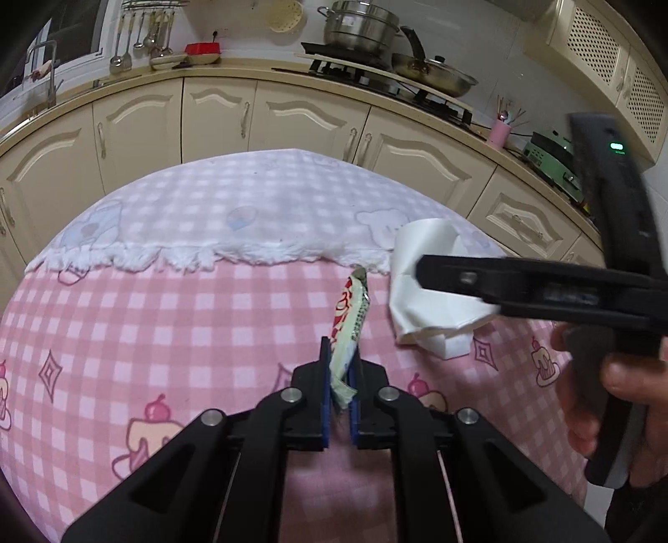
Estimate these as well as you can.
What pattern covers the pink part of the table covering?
Checked
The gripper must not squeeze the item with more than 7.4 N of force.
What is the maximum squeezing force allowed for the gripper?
The maximum squeezing force allowed is 7.4 N.
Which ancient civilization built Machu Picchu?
The Inca
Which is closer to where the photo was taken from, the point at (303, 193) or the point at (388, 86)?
the point at (303, 193)
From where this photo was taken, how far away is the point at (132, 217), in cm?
Approximately 16.8 centimeters.
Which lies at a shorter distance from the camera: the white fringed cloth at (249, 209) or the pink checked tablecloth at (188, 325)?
The pink checked tablecloth, by the look of it.
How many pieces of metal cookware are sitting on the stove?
Two
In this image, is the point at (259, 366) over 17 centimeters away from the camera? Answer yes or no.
no
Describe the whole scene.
In a kitchen with cream cabinets, black gripper jaws hold a small pale wrapper with red markings above a pink and white table covering. A crumpled white tissue or cloth is on the table, and a hand at the right grips a black device. Behind the table are a stove with cookware, hanging utensils and a curved-looking counter.
